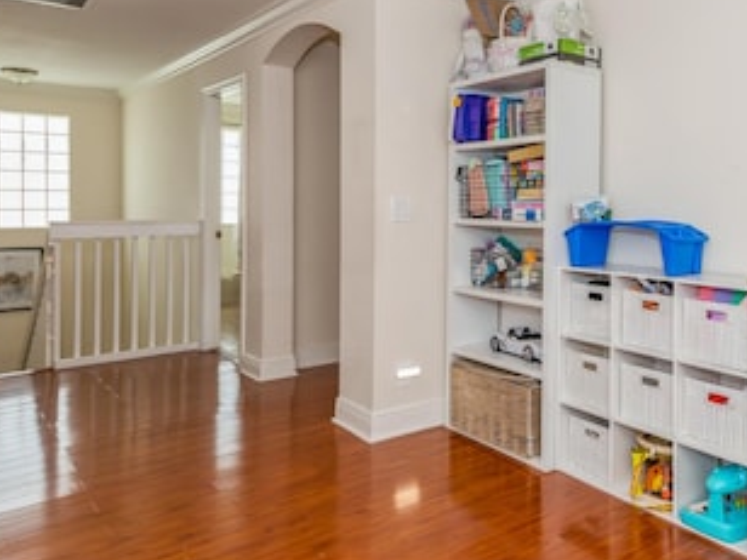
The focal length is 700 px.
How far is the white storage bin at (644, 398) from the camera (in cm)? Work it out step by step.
Edge pixels: (645, 365), (645, 431)
Actual size ≈ 25.7 cm
Size in pixels = 431 − 365 = 66 px
Depth = focal length × actual size ÷ size in pixels = 700 × 25.7 ÷ 66 = 272.6 cm
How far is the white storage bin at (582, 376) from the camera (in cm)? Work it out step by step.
Edge pixels: (585, 350), (585, 410)
Actual size ≈ 26.0 cm
Size in pixels = 410 − 350 = 60 px
Depth = focal length × actual size ÷ size in pixels = 700 × 26.0 ÷ 60 = 303.3 cm
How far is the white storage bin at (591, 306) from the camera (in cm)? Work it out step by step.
Edge pixels: (592, 280), (592, 340)
Actual size ≈ 25.8 cm
Size in pixels = 340 − 280 = 60 px
Depth = focal length × actual size ÷ size in pixels = 700 × 25.8 ÷ 60 = 301.0 cm
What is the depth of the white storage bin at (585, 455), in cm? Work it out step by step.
Edge pixels: (585, 416), (585, 482)
Actual size ≈ 27.9 cm
Size in pixels = 482 − 416 = 66 px
Depth = focal length × actual size ÷ size in pixels = 700 × 27.9 ÷ 66 = 295.9 cm
